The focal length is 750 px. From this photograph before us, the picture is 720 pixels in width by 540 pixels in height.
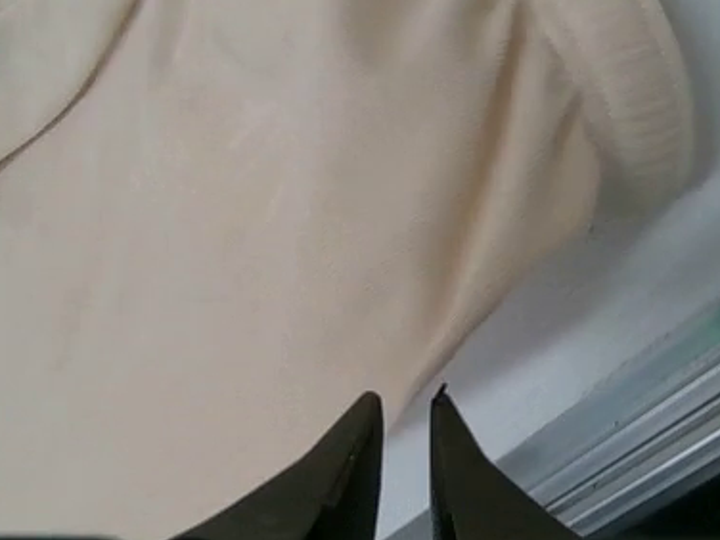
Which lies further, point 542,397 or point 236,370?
point 236,370

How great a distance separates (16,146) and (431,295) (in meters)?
0.18

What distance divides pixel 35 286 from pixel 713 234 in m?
0.28

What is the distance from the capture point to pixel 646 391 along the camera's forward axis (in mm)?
277

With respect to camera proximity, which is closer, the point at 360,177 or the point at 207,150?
the point at 360,177

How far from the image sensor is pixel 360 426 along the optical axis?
123 mm

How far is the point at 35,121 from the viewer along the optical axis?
0.30 metres

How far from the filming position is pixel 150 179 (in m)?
0.30

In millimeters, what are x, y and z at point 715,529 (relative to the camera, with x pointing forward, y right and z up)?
(274, 139, -101)

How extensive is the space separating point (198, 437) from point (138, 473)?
0.04 meters

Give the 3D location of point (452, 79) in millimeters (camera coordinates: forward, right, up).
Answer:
(241, 30, 60)

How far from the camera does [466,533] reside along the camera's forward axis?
7.8cm

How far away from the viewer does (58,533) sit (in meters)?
0.40

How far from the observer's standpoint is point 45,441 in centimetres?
37.8

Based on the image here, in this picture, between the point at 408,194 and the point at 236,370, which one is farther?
the point at 236,370

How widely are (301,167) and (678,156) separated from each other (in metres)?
0.13

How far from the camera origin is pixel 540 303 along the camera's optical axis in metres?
0.27
